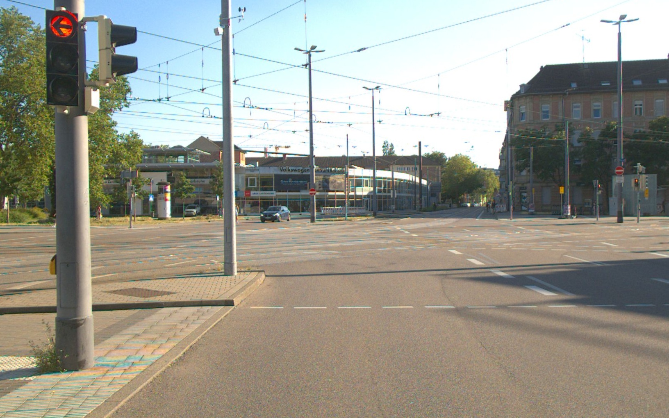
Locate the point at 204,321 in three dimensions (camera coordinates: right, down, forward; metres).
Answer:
(-1.72, 1.42, 8.78)

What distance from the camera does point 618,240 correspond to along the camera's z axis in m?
27.3

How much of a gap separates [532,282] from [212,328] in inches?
314

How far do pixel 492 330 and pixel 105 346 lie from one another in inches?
185

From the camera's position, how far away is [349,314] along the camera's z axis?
9.56 metres

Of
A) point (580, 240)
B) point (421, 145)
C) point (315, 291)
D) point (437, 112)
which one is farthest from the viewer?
point (421, 145)

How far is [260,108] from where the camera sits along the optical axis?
27.1 m

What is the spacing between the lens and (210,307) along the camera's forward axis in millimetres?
9977

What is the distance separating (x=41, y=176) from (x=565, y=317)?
63687mm

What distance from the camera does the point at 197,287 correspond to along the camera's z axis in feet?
38.3

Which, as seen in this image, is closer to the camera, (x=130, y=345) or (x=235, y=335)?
(x=130, y=345)

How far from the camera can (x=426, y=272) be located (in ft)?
51.6

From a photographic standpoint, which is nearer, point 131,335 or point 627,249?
point 131,335

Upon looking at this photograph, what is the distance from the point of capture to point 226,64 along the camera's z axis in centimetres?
1355

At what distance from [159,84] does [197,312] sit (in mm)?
17842

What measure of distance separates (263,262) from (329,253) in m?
3.47

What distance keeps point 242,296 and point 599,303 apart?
5.98m

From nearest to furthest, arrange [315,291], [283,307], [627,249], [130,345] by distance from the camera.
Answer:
1. [130,345]
2. [283,307]
3. [315,291]
4. [627,249]

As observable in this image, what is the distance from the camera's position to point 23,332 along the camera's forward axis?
832 centimetres

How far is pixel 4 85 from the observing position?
61.6 meters

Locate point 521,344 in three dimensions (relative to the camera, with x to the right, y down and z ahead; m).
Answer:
(2.16, 1.49, 7.61)

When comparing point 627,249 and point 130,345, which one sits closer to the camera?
point 130,345

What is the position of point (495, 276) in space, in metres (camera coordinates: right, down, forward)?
(3.69, 1.47, 15.06)
